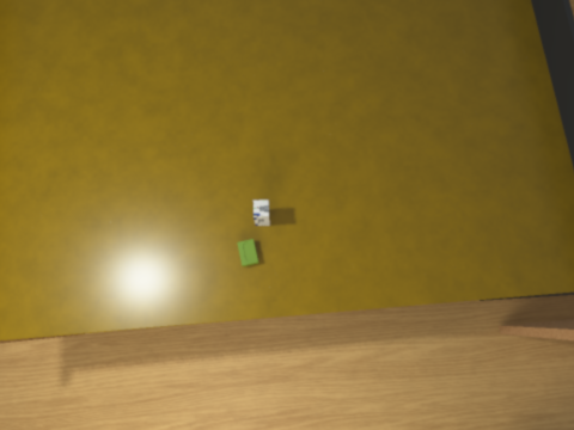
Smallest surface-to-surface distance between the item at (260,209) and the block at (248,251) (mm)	43
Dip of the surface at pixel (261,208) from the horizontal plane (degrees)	0
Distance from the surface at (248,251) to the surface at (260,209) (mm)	139
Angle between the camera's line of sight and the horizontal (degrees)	77
